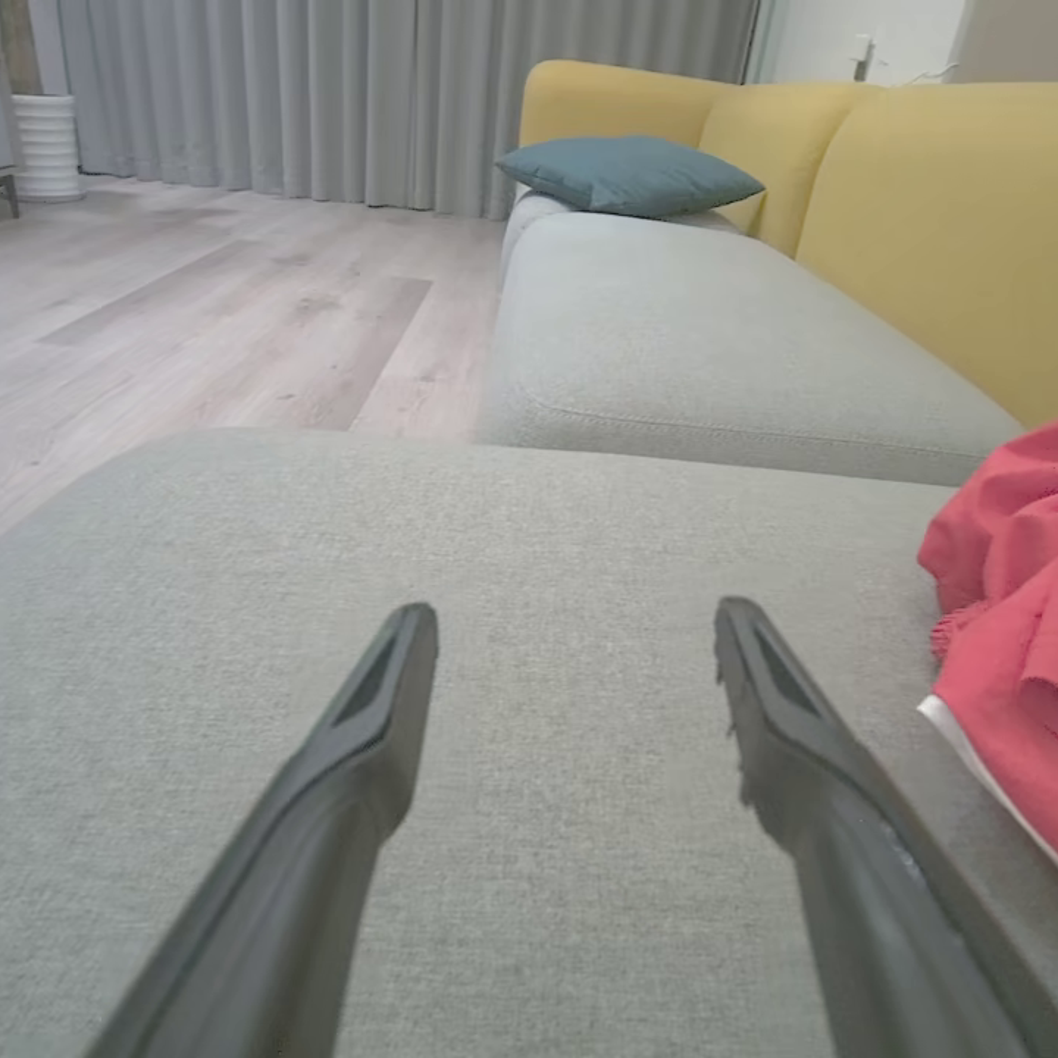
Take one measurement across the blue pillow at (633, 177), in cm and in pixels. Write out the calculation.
Actual size ≈ 57.0 cm
Edge pixels: (512, 177), (751, 177)
Size in pixels = 751 - 512 = 239 px
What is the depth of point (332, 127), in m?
3.241
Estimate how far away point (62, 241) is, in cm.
220.1
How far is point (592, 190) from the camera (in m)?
1.532
